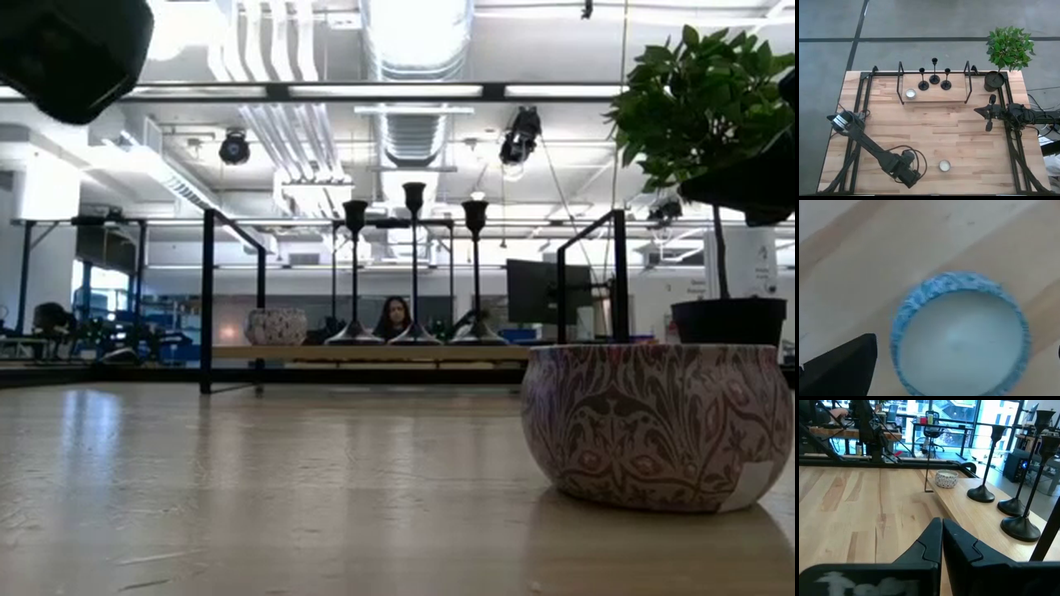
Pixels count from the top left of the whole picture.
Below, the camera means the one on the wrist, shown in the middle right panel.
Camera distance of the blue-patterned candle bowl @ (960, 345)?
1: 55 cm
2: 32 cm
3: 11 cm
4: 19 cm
3
